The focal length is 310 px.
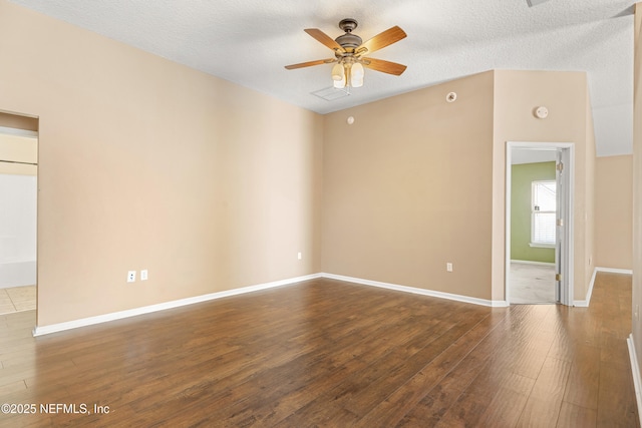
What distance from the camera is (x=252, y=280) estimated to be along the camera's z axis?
4.79 metres

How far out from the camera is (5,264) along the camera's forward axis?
473 cm

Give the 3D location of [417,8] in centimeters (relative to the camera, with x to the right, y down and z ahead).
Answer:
(87, -186, 282)

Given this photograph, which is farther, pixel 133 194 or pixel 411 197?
pixel 411 197

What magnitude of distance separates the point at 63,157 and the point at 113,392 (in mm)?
2358

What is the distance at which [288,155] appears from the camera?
5.39 m

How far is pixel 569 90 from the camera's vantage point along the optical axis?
3.98 m

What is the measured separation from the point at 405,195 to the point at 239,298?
2.92 metres

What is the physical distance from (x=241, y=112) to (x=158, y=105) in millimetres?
1170

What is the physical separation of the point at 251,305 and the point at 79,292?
181cm

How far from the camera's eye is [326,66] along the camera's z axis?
13.1 feet

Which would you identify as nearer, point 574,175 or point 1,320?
point 1,320

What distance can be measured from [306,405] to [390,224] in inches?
139

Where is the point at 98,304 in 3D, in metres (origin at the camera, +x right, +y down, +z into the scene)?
(-2.34, 0.95, 3.30)

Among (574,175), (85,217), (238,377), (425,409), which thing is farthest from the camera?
(574,175)

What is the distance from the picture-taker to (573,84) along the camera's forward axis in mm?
3977

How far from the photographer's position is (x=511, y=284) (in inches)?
218

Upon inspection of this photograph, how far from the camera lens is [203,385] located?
2113 mm

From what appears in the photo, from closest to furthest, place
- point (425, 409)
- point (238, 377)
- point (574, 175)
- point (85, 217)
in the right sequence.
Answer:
point (425, 409) < point (238, 377) < point (85, 217) < point (574, 175)

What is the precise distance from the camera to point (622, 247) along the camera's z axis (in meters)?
6.97

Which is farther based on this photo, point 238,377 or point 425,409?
point 238,377

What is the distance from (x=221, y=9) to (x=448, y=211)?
12.0 ft

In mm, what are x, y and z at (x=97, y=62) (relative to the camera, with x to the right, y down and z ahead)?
(-2368, -1607, 3318)
